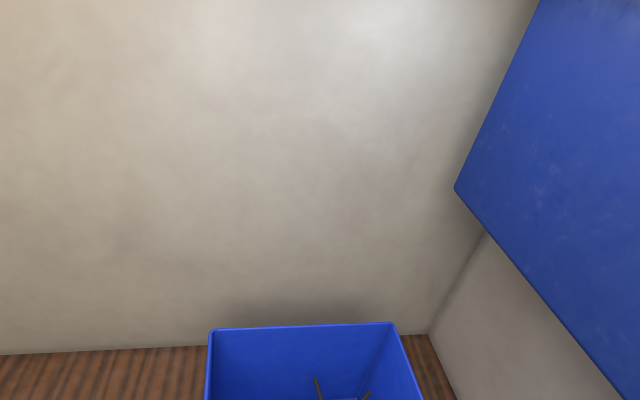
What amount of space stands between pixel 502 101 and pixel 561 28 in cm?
19.6

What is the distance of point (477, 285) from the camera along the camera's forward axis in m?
1.50

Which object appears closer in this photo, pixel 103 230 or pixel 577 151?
pixel 577 151

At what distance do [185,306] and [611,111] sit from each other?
1408 millimetres

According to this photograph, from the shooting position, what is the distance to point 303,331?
1.17m

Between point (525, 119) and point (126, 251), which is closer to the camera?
point (525, 119)

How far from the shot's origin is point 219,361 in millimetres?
1187

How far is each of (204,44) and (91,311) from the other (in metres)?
1.07

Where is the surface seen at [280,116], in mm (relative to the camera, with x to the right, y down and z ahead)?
(-110, -233, 1027)

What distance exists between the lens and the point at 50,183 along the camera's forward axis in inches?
40.38

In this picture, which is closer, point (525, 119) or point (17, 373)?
point (525, 119)

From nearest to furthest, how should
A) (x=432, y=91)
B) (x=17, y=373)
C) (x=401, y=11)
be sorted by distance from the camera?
1. (x=401, y=11)
2. (x=432, y=91)
3. (x=17, y=373)

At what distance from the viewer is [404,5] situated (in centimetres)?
91.1

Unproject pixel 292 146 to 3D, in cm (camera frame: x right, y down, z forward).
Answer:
(-8.2, -15.9, 108.9)

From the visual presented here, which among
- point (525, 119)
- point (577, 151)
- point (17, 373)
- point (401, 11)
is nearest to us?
point (577, 151)

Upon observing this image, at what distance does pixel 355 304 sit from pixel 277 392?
468mm

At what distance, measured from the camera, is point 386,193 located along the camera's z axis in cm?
125.8

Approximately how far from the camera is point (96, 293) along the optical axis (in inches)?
51.11

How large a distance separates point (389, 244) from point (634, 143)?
0.88 m

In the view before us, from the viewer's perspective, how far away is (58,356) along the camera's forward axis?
1.43 m

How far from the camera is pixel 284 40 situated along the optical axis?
0.91 m

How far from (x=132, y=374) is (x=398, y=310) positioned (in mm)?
1131

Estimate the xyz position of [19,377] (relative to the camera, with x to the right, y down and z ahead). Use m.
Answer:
(-1.103, 0.651, 1.348)
